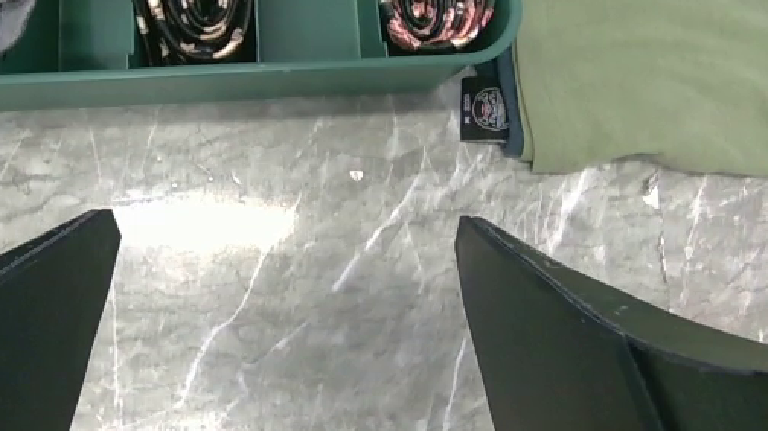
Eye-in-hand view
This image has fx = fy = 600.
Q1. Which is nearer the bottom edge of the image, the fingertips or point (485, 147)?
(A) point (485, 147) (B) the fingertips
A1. (B) the fingertips

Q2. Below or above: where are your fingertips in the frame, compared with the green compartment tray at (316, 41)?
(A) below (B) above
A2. (A) below

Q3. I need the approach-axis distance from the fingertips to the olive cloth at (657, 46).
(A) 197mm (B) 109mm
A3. (A) 197mm

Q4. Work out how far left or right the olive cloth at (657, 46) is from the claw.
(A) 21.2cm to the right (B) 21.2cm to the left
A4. (A) 21.2cm to the right

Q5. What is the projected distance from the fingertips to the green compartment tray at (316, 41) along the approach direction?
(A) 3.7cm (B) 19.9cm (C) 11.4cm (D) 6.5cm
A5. (B) 19.9cm

